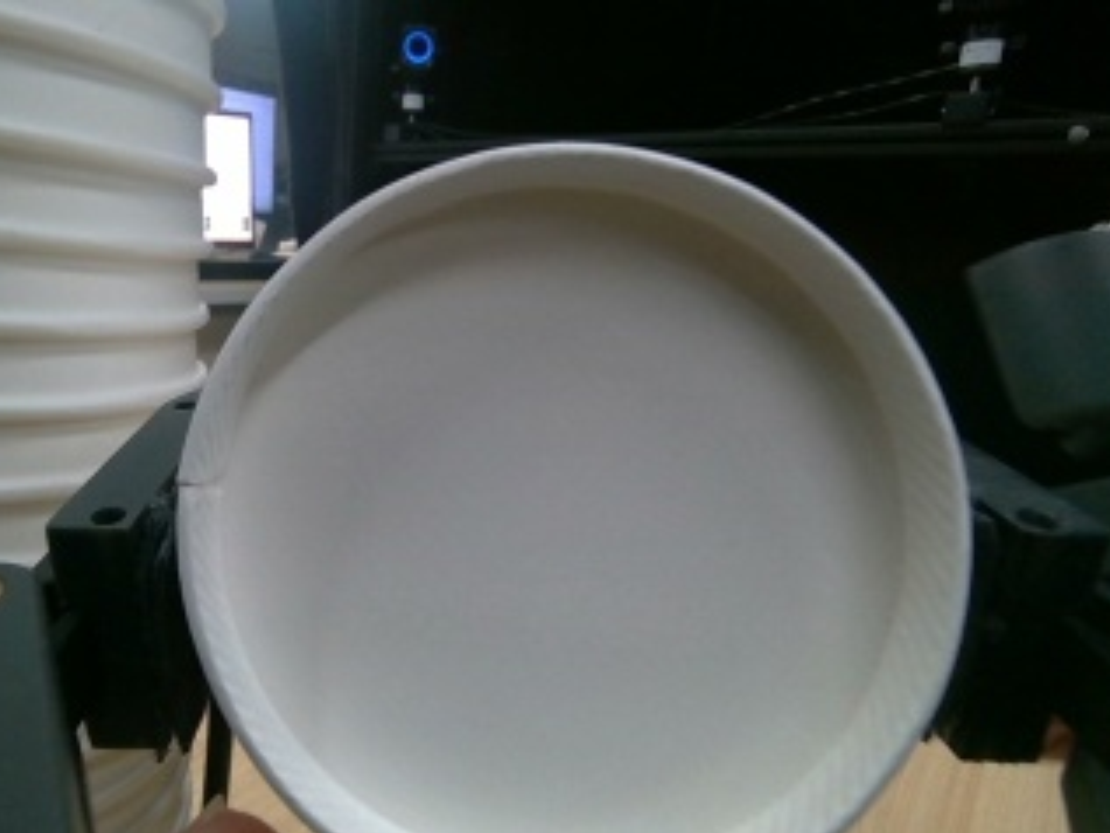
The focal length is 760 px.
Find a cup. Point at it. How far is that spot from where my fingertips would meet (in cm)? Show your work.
Where the fingertips would meet: at (515, 433), depth ≈ 11.2 cm
Cup: at (583, 509), depth ≈ 7.8 cm
Ahead = object depth - fingertip depth = 7.8 - 11.2 = -3.4 cm
Right of the fingertips ≈ 0.4 cm
Down from the fingertips ≈ 0.7 cm
Distance = sqrt(ahead^2 + right^2 + down^2) = sqrt((-3.4)^2 + 0.4^2 + 0.7^2) = 3.5 cm
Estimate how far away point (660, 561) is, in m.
0.077
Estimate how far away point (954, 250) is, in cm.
101.1
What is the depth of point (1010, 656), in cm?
7.3
